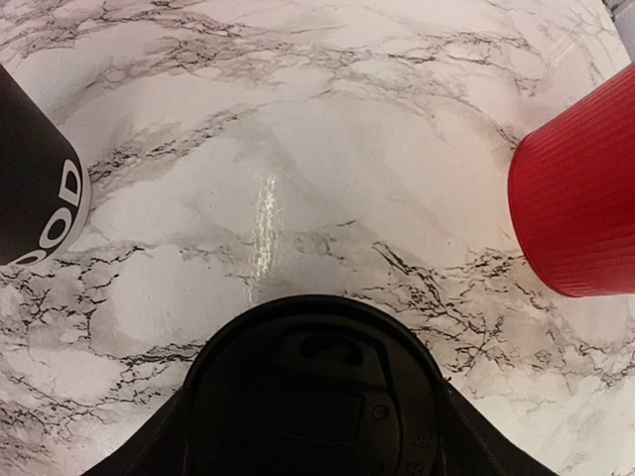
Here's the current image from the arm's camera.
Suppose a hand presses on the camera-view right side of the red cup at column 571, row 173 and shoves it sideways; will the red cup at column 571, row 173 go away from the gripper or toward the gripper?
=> toward the gripper
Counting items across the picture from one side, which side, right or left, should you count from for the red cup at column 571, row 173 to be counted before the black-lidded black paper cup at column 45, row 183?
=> right
